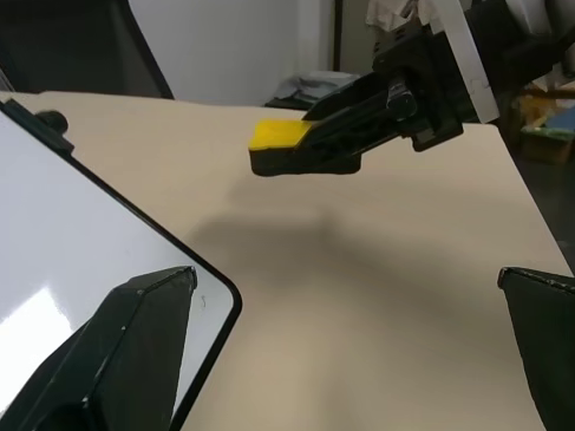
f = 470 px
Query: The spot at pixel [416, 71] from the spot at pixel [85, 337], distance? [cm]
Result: approximately 20.9 centimeters
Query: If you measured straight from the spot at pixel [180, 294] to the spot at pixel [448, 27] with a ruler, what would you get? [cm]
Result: approximately 18.5 centimeters
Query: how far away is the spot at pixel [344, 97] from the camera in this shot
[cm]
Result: approximately 26.7 centimeters
